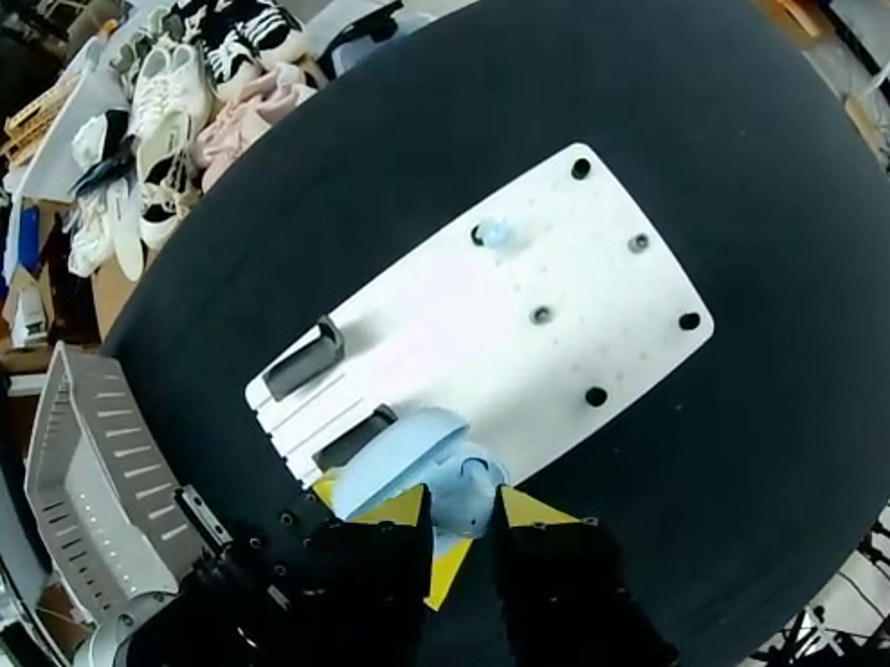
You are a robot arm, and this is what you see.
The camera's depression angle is 82°.
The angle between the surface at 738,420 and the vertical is 90°.
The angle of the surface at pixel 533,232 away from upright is 90°.
